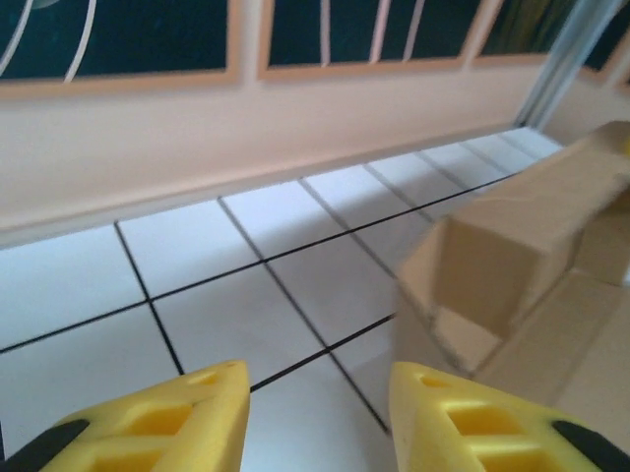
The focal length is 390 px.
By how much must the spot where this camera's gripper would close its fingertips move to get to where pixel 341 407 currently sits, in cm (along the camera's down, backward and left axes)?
(8.0, -16.8, -1.7)

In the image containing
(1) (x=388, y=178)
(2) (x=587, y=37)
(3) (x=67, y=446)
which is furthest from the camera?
(2) (x=587, y=37)

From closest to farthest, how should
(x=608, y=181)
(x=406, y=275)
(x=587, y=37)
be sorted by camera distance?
(x=406, y=275), (x=608, y=181), (x=587, y=37)

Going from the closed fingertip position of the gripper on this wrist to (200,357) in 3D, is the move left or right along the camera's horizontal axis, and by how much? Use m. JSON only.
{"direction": "left", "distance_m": 0.080}

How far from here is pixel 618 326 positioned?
0.36m

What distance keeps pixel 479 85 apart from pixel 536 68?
0.516 ft

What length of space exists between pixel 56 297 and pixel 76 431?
0.27 metres

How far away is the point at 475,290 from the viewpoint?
191mm

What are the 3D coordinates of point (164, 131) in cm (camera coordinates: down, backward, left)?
(-10.1, -36.4, 13.9)

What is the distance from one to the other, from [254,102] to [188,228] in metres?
0.15

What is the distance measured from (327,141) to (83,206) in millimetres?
283

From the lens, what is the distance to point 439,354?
17.1 centimetres

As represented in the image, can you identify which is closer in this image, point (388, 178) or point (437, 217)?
point (437, 217)

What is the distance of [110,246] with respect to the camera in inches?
12.92

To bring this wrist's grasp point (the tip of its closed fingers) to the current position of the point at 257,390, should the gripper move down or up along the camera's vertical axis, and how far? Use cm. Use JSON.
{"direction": "down", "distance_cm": 6.8}

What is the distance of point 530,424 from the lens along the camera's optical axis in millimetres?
63

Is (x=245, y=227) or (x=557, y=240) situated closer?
(x=557, y=240)

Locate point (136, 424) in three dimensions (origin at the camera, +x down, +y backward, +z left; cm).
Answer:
(3.3, -6.8, 3.1)

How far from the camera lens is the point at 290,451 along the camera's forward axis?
23.6cm

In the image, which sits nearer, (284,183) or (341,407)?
(341,407)

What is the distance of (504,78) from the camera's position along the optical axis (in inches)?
25.15

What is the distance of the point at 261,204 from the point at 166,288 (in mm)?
138

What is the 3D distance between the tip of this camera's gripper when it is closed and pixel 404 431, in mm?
23

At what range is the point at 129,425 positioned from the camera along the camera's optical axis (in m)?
0.07

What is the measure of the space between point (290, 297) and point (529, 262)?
7.68 inches

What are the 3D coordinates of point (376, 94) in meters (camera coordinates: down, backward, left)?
(-0.182, -0.494, -0.081)

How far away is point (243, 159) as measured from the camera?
435mm
